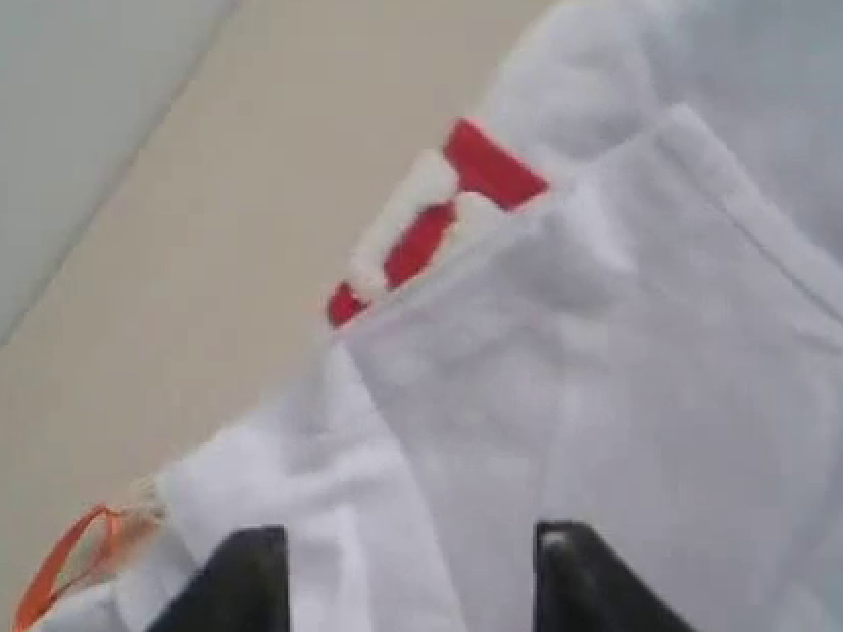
**Question:** Lateral offset, tool tip to the cloth seen at (x=752, y=351)? (Unit: m) Digits only. Positive means right.
**Answer:** 0.085

**Question:** What distance along the pointing axis separates the jaws from the cloth seen at (x=752, y=351)? (Unit: m) Digits only.
**Answer:** 0.128

